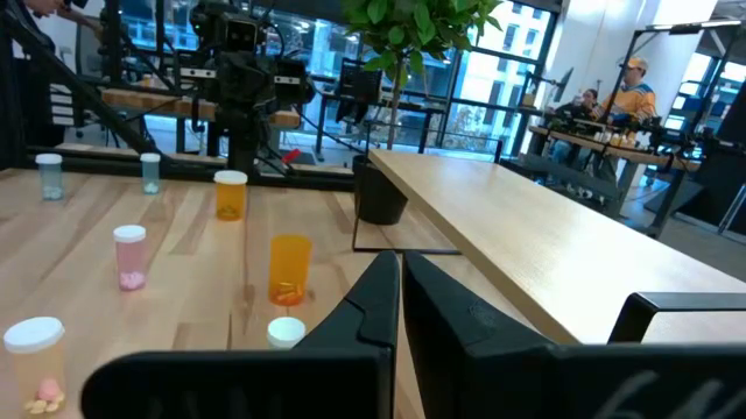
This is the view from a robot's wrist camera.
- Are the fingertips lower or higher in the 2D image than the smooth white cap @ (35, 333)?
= higher
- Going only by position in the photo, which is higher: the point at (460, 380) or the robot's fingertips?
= the robot's fingertips
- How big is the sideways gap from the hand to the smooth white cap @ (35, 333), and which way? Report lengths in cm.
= left: 21.3
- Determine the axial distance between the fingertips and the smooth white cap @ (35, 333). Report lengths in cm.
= 8.9
